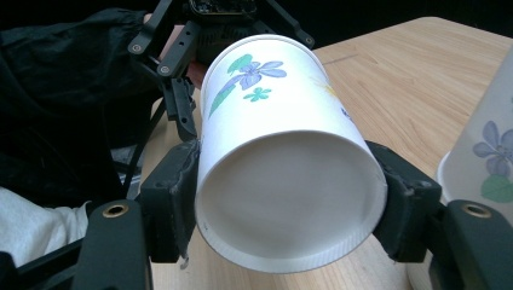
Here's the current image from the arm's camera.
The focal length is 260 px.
Q: For a two-finger grasp, how wide is the paper cup at (290,197)? Round it.
A: A gripper closing on the paper cup at (290,197) needs an opening of about 5 cm.
Q: Work out which of the paper cup at (290,197) and the white cloth at (40,228) is closer to the camera.
A: Between the paper cup at (290,197) and the white cloth at (40,228), the one that comes first in depth is the paper cup.
Q: From end to end, how long is the paper cup at (290,197)? Round it.
A: Measured along its longest side, the paper cup at (290,197) is about 9 cm.
